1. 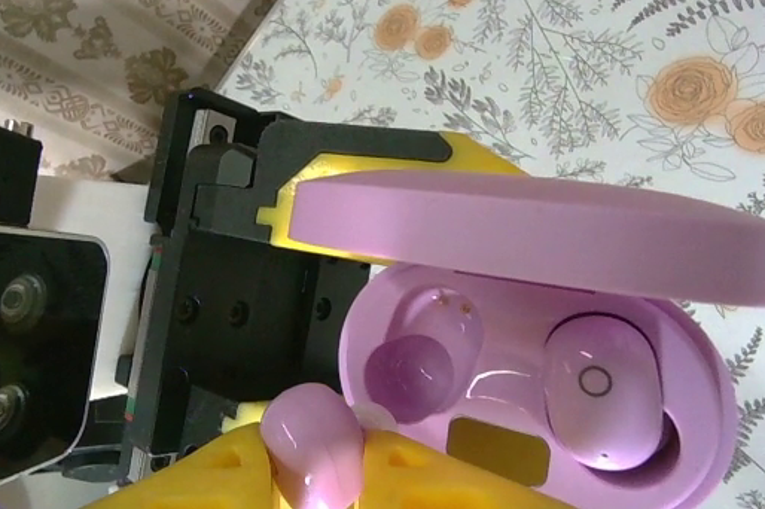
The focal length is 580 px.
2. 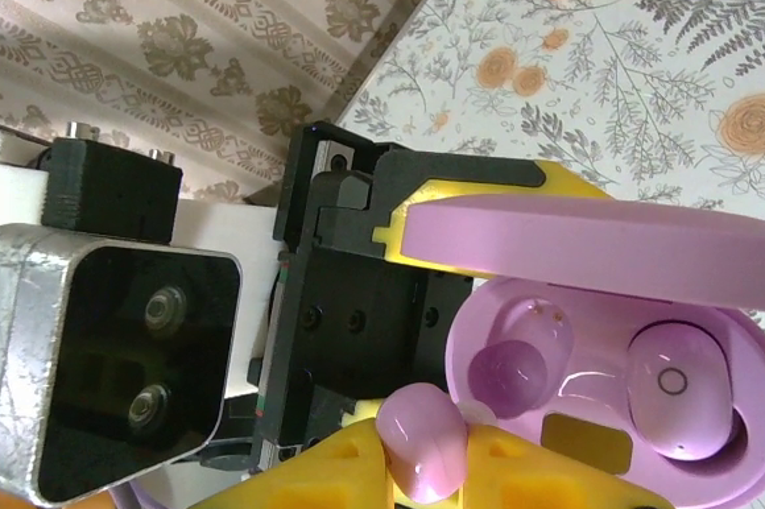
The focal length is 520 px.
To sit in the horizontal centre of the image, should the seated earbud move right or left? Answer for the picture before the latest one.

left

